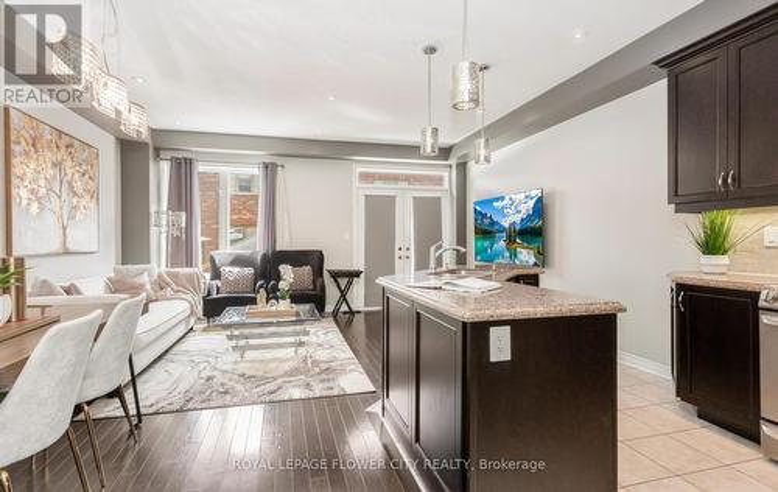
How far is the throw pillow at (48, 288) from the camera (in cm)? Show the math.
Edges: (29, 293), (65, 293)
Real span ~ 30.1 cm
Span in pixels = 65 - 29 = 36 px
Focal length ~ 400 px
Depth = focal length * real span / span in pixels = 400 * 30.1 / 36 = 334.4 cm
